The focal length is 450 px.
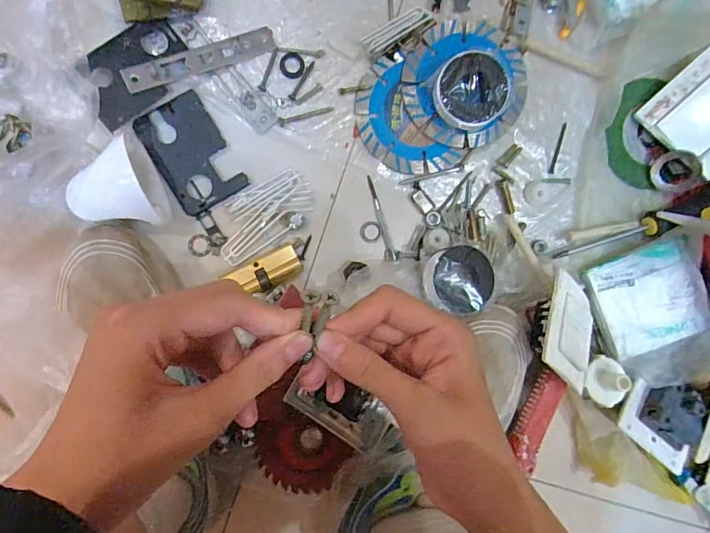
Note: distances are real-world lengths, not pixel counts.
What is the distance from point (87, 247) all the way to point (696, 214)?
0.531m

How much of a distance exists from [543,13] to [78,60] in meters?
0.393

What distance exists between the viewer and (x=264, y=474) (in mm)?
403

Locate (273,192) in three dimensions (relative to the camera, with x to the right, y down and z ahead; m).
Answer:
(-0.071, -0.064, 0.389)

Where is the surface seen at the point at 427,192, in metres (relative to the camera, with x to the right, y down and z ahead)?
(0.064, -0.067, 0.412)

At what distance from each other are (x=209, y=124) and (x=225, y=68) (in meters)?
0.048

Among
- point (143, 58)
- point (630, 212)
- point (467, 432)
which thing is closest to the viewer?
point (467, 432)

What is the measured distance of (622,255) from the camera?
0.436m

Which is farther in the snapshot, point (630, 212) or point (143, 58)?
point (630, 212)

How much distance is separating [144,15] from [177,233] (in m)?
0.177

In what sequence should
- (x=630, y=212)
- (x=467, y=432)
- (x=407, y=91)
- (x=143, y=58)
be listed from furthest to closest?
(x=630, y=212) > (x=407, y=91) > (x=143, y=58) > (x=467, y=432)

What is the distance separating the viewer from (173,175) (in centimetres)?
37.4

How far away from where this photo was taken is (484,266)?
395 mm

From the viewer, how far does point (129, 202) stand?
328 millimetres

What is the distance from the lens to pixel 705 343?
41.9 cm

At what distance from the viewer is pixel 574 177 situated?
0.437 meters

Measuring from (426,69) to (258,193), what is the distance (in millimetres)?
182

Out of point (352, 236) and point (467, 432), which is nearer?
point (467, 432)

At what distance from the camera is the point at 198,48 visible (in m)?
0.369

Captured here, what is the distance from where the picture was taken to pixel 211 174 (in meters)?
0.381

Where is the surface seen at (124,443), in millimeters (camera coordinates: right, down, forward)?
(-89, 68, 171)

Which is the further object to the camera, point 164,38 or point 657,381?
point 657,381

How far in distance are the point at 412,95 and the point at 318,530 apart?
0.399 m
